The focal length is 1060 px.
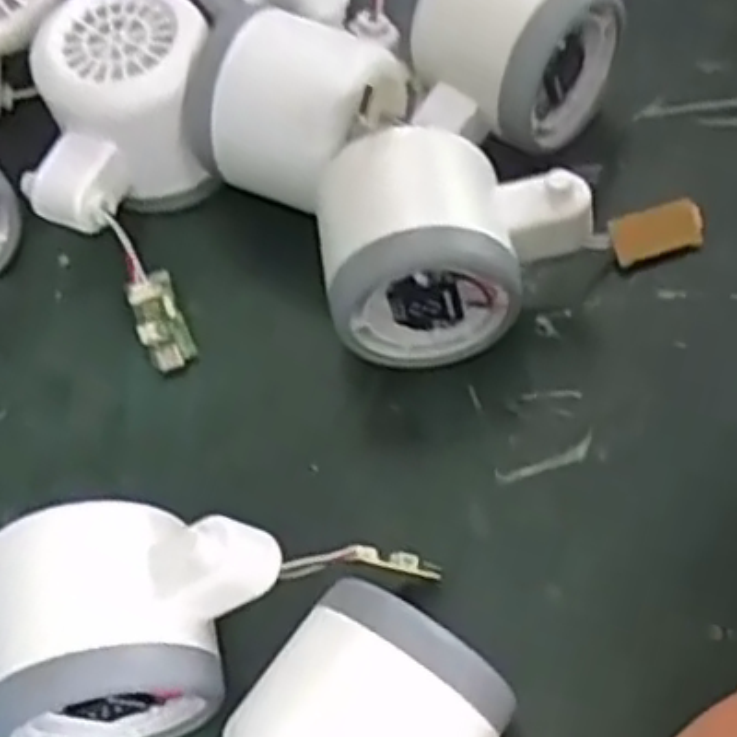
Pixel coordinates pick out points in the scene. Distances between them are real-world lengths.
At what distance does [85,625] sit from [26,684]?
24mm

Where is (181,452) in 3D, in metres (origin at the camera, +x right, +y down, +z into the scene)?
(-0.060, 0.029, 0.357)

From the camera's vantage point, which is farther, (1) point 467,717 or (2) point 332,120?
(2) point 332,120

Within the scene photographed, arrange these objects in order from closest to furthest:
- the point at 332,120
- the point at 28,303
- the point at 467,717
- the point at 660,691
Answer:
the point at 467,717 < the point at 660,691 < the point at 332,120 < the point at 28,303

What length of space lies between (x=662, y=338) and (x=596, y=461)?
1.99 inches

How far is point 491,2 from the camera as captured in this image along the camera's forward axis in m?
0.373

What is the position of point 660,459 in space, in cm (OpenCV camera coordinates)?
(9.2, 2.9, 32.5)

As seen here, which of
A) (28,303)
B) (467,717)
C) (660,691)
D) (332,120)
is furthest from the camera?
(28,303)

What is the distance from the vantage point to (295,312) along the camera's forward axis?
0.363 metres

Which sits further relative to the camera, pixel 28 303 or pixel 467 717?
pixel 28 303

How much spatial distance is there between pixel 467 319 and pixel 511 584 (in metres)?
0.086

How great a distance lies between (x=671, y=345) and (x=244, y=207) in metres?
0.156

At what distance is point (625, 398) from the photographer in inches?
13.35

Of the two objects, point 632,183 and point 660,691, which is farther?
point 632,183

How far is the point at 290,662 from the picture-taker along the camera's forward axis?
0.258 meters

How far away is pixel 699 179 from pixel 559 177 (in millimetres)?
79

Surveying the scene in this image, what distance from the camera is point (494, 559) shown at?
319 millimetres

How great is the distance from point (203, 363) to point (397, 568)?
110 millimetres

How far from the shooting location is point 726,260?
0.359m

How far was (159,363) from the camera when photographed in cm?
36.7

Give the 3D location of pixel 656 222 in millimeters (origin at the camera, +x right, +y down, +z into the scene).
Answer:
(99, -49, 361)

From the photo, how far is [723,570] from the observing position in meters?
0.301

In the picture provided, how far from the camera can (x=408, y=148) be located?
0.333 m
